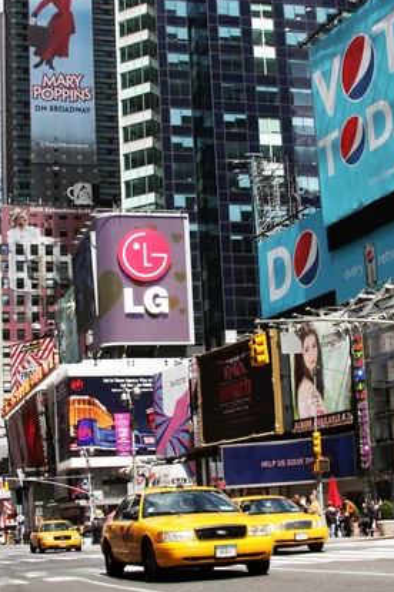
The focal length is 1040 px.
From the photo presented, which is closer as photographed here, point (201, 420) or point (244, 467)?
point (244, 467)

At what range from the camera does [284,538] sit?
24.0 meters

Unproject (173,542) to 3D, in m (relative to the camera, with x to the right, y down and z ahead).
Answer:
(-0.36, 3.76, 15.85)

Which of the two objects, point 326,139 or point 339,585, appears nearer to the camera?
point 339,585

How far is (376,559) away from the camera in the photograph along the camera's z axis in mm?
19990

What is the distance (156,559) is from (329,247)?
46072 mm

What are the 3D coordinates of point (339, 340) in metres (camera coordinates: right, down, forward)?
(7.36, 2.29, 54.15)

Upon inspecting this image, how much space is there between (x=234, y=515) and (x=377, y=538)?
18736 millimetres

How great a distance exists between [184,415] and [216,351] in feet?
29.9

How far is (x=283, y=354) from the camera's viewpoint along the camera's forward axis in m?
61.0

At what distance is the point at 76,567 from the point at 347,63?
38.8m

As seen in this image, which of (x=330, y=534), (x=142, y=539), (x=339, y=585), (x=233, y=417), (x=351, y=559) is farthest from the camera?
(x=233, y=417)

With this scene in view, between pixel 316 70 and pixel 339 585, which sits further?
pixel 316 70

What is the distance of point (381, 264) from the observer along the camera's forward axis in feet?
181

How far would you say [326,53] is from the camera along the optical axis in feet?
197

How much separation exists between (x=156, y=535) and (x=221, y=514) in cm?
118

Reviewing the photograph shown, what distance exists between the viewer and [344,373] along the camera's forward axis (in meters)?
53.4

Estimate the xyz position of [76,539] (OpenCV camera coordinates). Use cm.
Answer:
(-499, 1010, 4310)

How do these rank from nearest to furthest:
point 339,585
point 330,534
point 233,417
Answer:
1. point 339,585
2. point 330,534
3. point 233,417

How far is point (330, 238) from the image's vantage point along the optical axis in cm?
6061

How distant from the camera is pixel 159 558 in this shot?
52.6 feet

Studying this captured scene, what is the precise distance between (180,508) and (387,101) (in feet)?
131

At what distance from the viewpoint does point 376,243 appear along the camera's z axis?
5561cm
